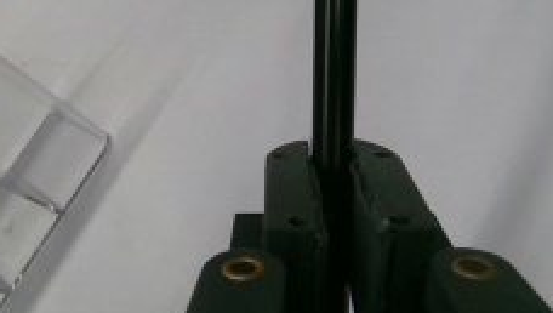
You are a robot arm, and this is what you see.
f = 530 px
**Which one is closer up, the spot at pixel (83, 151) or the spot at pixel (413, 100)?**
the spot at pixel (413, 100)

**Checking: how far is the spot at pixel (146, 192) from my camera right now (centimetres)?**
roughly 23.2 centimetres

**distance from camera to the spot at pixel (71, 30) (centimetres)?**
roughly 31.4 centimetres

